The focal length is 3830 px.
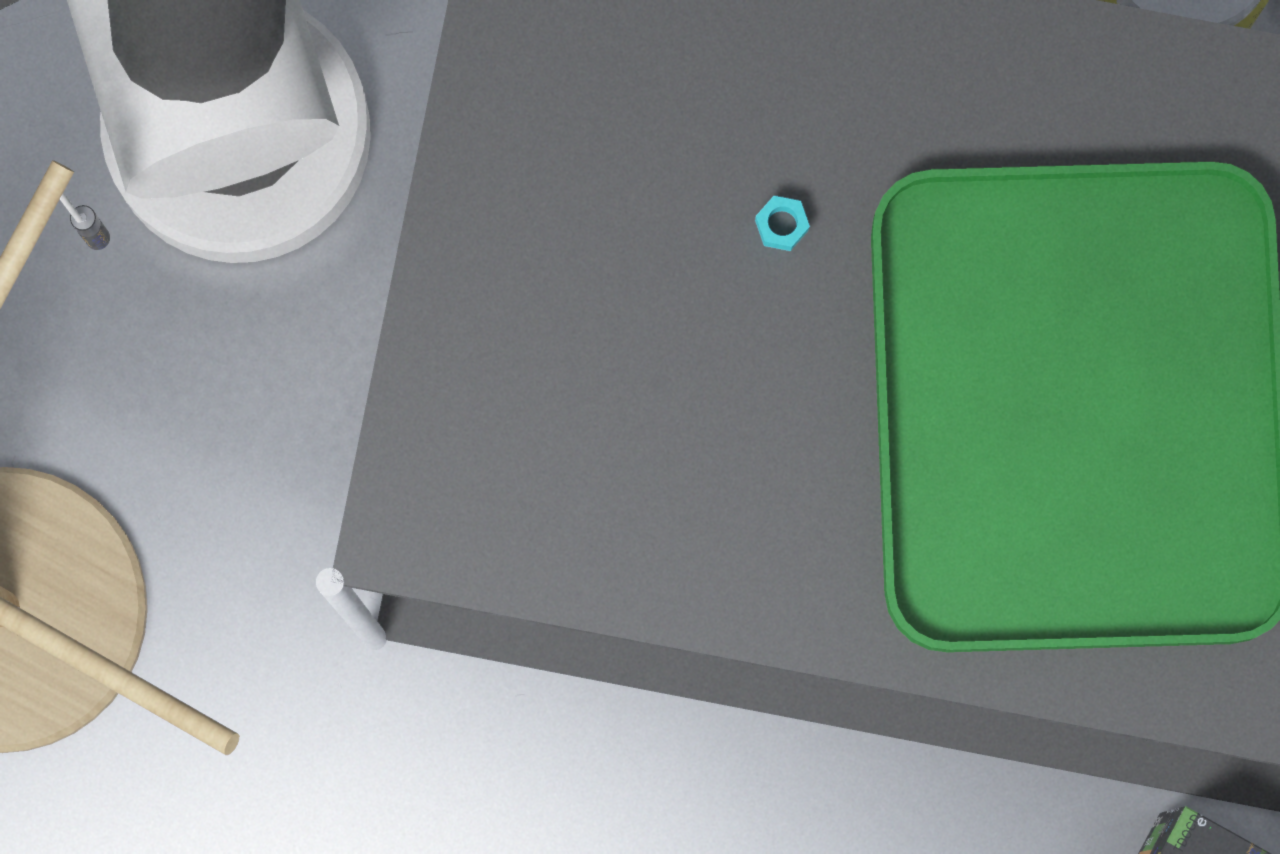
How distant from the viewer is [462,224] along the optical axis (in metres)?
1.570

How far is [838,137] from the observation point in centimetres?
157.5

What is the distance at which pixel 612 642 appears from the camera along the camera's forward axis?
1.817m

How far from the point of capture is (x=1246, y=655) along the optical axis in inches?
60.89

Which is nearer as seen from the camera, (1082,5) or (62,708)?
(1082,5)

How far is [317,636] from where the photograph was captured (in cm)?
182.6

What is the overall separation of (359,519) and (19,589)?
0.320m

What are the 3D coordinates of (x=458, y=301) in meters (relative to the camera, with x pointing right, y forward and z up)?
(-0.074, 1.566, 0.051)

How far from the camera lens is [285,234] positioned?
5.966 ft

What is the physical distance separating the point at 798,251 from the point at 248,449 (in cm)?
37.8

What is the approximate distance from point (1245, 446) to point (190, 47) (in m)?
0.456

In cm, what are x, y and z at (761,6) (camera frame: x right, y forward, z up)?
(5.0, 158.3, 17.4)

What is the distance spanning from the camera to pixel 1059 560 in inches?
60.97

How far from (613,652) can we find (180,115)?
35.5cm

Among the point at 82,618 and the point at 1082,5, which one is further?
the point at 82,618

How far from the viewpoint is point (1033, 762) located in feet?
5.939

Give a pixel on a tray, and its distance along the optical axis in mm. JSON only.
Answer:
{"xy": [1078, 406], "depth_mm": 1557}

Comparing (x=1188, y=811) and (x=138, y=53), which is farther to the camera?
(x=1188, y=811)
